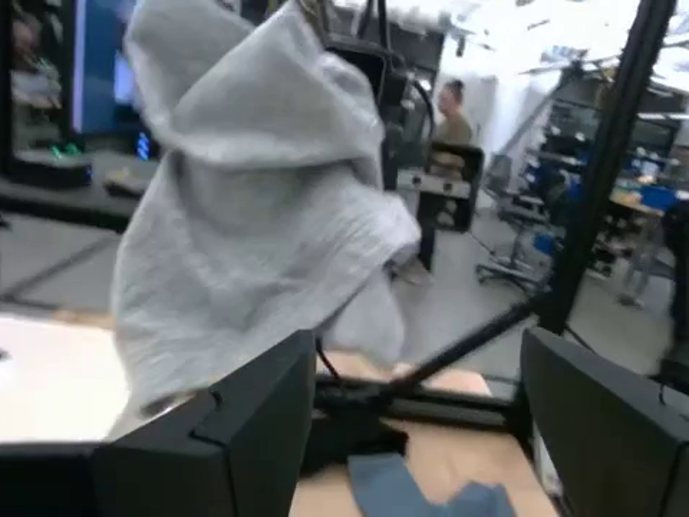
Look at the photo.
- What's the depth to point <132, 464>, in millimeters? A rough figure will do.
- 41 mm
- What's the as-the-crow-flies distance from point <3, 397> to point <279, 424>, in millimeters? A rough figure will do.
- 372 mm
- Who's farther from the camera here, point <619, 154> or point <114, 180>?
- point <114, 180>
